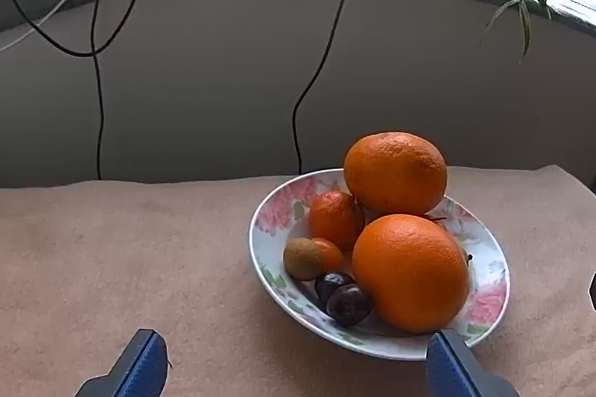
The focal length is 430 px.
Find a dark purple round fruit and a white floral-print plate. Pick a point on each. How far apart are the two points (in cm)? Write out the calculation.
Dark purple round fruit: at (350, 304), depth ≈ 23.2 cm
White floral-print plate: at (279, 218), depth ≈ 30.1 cm
Gap in the image plane ≈ 6.2 cm
Depth gap = 30.1 − 23.2 = 6.9 cm
Distance = √(gap in the image plane² + depth gap²) = √(6.2² + 6.9²) = 9.3 cm
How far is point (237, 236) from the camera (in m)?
0.318
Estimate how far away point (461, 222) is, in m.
0.319
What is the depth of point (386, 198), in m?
0.281
